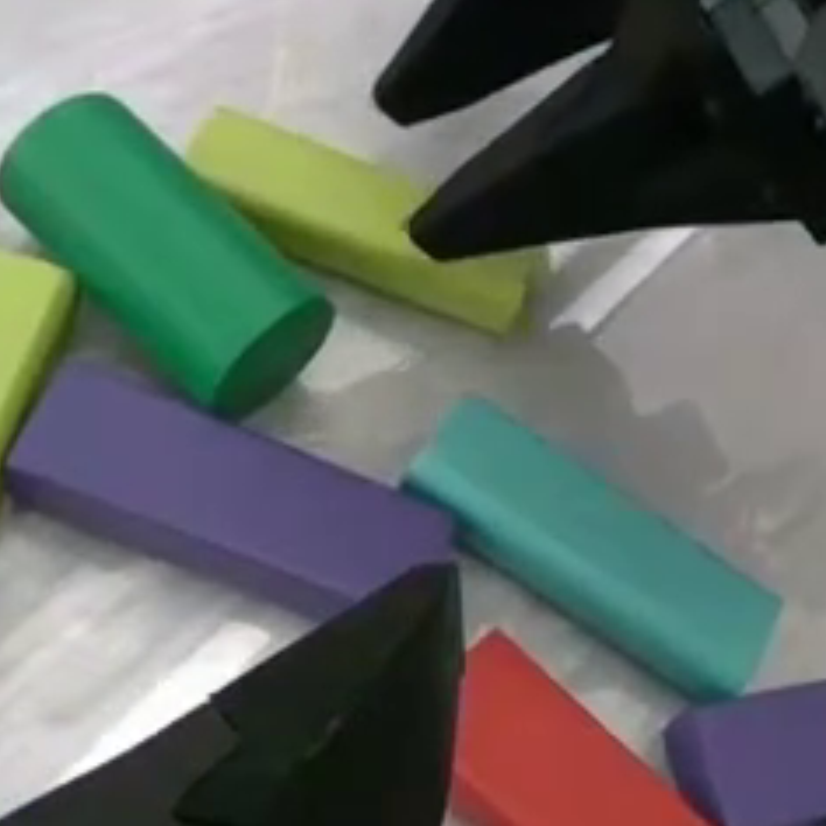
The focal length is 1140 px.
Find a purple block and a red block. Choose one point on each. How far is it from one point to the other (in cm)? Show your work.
Purple block: pixel (124, 463), depth ≈ 19.0 cm
Red block: pixel (568, 799), depth ≈ 18.6 cm
Gap in the image plane ≈ 9.3 cm
Depth gap = 19.0 - 18.6 = 0.4 cm
Straight-line distance = sqrt(gap in the image plane^2 + depth gap^2) = sqrt(9.3^2 + 0.4^2) = 9.3 cm
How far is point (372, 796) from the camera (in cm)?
7.8
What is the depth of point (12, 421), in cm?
19.0
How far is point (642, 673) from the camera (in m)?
0.220
